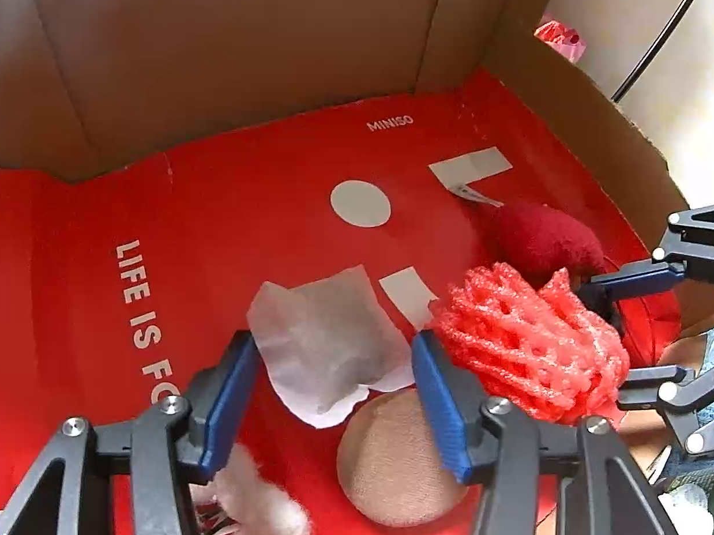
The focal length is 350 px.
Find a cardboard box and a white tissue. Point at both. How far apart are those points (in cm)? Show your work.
Cardboard box: pixel (258, 7), depth ≈ 13.8 cm
White tissue: pixel (328, 346), depth ≈ 12.9 cm
Gap across the image ≈ 15.5 cm
Depth gap = 13.8 - 12.9 = 0.9 cm
Straight-line distance = √(gap across the image² + depth gap²) = √(15.5² + 0.9²) = 15.5 cm
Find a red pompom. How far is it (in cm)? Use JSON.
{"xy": [540, 351], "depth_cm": 10.0}
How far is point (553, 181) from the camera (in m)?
0.209
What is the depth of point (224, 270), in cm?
15.5
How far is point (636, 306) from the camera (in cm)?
16.1
